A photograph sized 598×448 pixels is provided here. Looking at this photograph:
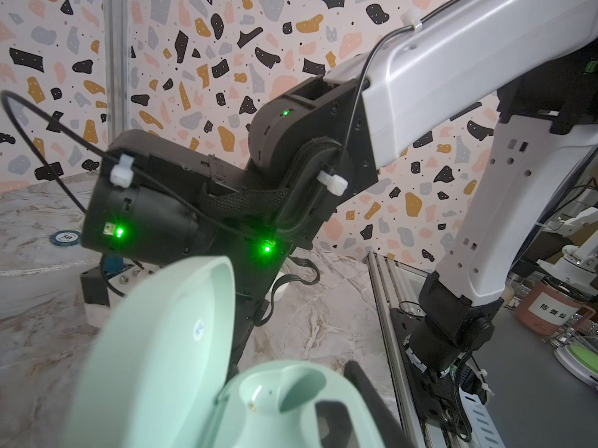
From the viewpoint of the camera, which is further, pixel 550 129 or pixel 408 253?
pixel 408 253

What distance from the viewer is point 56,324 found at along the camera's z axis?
26.8cm

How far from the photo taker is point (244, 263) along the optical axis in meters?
0.166

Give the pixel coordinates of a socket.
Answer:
[266, 391]

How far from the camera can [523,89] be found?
0.796ft

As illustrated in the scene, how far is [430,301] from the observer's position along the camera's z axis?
35.7 centimetres

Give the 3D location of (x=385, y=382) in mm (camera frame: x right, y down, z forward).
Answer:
(120, 209, 349)

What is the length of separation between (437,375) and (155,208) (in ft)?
1.421

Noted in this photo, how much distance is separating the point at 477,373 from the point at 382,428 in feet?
1.574

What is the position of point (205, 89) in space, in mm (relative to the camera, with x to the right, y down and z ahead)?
(-229, -302, 613)

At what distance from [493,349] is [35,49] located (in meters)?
0.996

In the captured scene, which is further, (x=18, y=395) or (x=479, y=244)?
(x=479, y=244)

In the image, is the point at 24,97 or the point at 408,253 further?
the point at 408,253

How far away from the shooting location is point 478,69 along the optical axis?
16.8 cm

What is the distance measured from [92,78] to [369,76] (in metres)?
0.689

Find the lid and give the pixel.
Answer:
(169, 329)

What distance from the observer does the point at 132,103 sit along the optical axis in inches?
25.19

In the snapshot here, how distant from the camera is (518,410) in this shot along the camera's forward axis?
0.379 m

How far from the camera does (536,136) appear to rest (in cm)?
24.0
